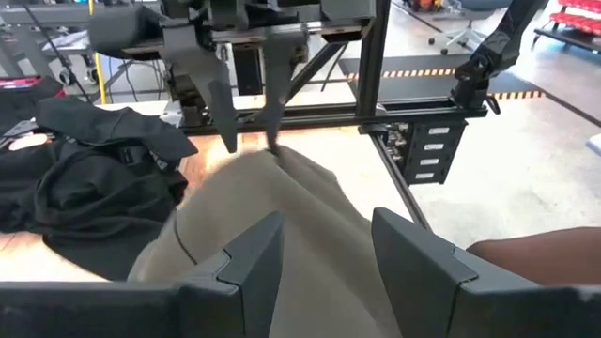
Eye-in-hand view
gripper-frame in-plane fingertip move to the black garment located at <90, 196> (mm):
298 left; 115 down
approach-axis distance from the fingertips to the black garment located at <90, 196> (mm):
273
